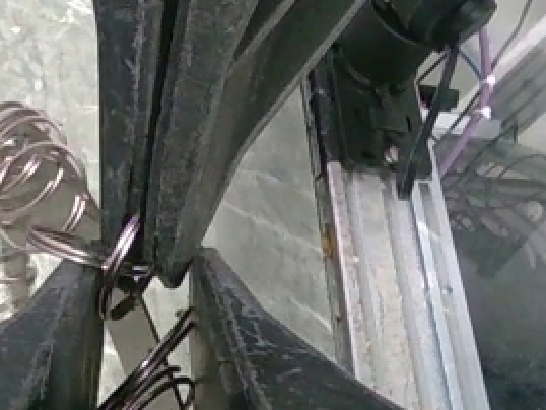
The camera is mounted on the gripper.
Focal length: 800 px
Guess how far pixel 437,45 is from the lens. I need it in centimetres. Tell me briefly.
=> Roughly 55.7 cm.
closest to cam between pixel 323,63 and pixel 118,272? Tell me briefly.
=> Closer: pixel 118,272
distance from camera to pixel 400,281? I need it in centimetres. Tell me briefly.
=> 55.0 cm.
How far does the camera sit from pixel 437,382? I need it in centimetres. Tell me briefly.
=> I'd say 51.8 cm.
